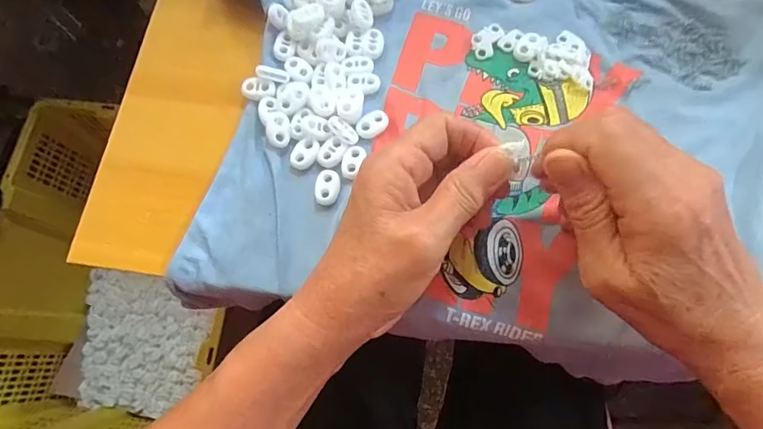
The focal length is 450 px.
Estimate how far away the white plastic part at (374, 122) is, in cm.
29.1
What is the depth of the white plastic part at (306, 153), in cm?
28.8
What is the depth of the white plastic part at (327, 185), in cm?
28.2
